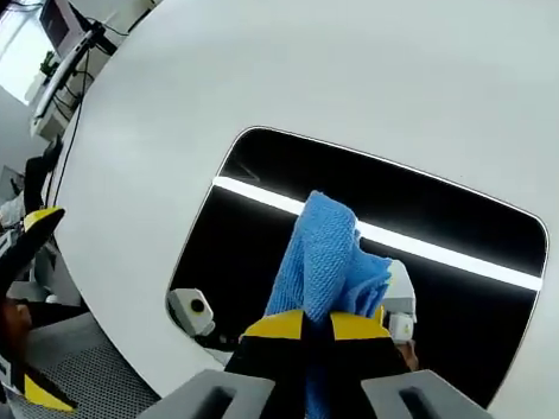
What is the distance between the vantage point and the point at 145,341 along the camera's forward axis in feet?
0.57

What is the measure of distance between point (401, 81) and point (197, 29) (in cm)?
32.6

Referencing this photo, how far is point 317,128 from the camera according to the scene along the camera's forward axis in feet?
0.55

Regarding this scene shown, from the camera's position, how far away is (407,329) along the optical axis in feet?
0.35

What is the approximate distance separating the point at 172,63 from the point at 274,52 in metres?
0.17

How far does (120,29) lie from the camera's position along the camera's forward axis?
2586 millimetres

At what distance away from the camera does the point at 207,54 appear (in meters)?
0.26

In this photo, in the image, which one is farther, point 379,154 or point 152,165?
point 152,165

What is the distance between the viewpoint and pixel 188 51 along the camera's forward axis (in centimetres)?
28.2

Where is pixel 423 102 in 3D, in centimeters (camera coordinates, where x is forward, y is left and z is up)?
(14.7, -10.2, 7.7)

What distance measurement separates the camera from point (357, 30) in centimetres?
19.0

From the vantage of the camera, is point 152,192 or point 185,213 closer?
point 185,213

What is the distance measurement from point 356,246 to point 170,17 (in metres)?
0.59

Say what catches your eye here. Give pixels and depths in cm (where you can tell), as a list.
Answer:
- white table (408, 42): 16.6 cm
- cloth (325, 255): 10.0 cm
- mirror (254, 207)

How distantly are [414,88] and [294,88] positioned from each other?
0.317 feet

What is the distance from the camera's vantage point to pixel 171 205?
0.20 metres

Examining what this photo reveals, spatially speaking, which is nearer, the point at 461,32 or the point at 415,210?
the point at 415,210

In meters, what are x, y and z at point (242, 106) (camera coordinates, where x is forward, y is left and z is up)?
(0.203, 0.033, 0.089)
